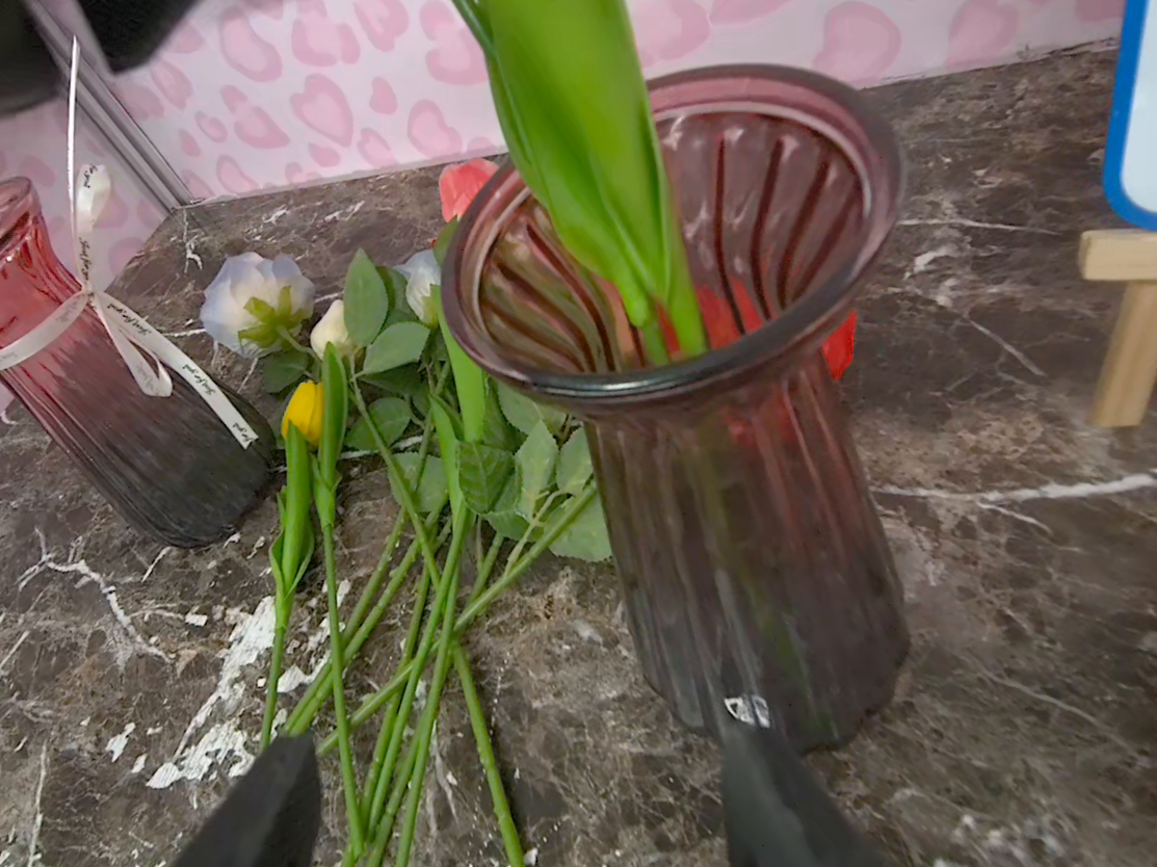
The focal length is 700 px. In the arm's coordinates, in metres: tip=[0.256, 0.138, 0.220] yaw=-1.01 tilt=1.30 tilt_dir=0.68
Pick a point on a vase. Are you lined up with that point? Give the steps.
Vase: at (738, 530)
Where the gripper would land, going straight down: below the image
Gap right in the image ≈ 0.035 m
Gap up in the image ≈ 0.073 m
Image right, in the arm's axes = (cos(yaw), sin(yaw)) = (cos(-1.01), sin(-1.01)) = (0.532, -0.847)
Image up, in the arm's axes = (-sin(yaw), cos(yaw)) = (0.847, 0.532)
Move = gap right * image right + gap up * image up = 0.035 * (0.532, -0.847) + 0.073 * (0.847, 0.532) = (0.080, 0.009) m
Target = tip + move = (0.256, 0.138) + (0.080, 0.009) = (0.336, 0.147) m
Distance to move = sqrt(0.080^2 + 0.009^2) = 0.081 m
Lined up (within 0.02 m)? 0.081 >= 0.02, so no
